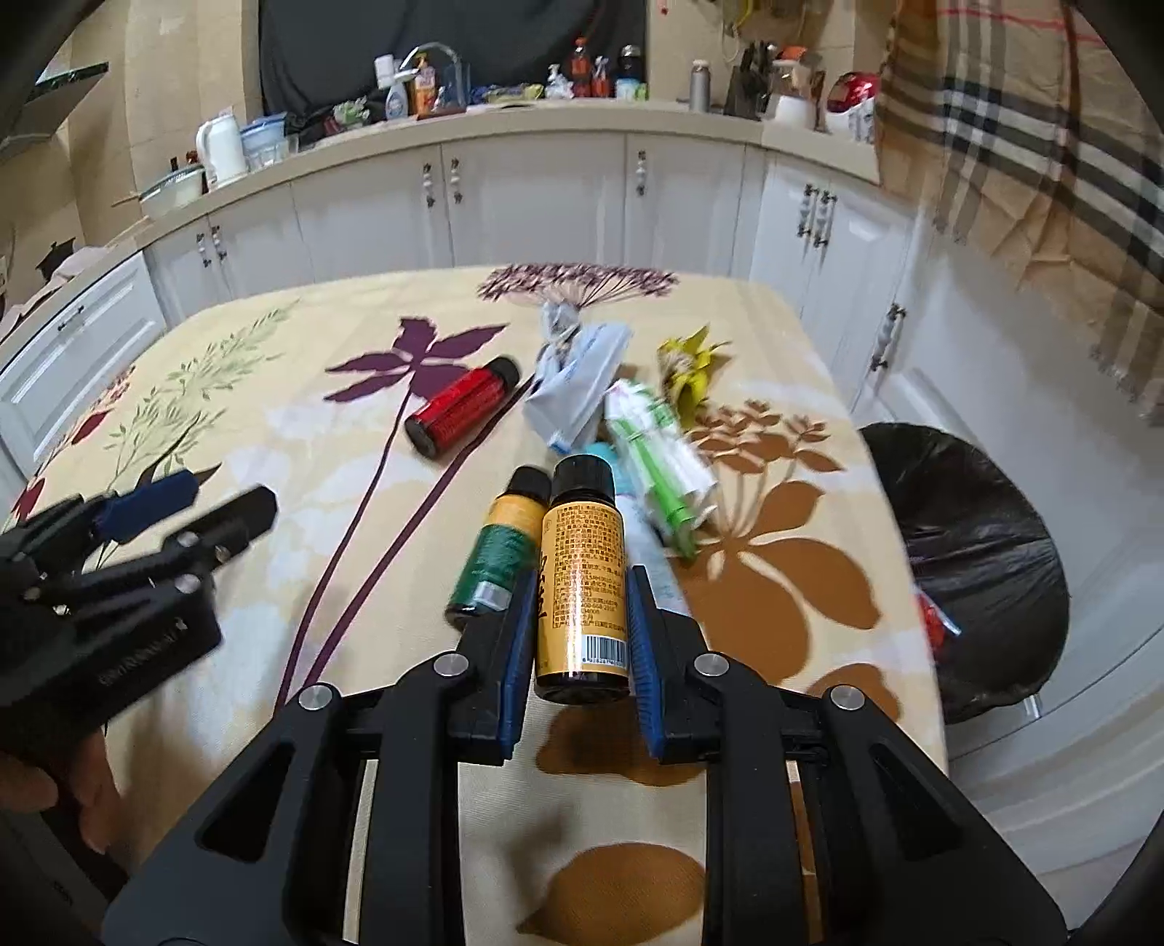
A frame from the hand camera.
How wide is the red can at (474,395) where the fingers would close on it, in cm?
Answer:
2.3 centimetres
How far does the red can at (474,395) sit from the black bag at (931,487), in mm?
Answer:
429 millimetres
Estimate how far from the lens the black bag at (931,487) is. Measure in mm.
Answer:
352 millimetres
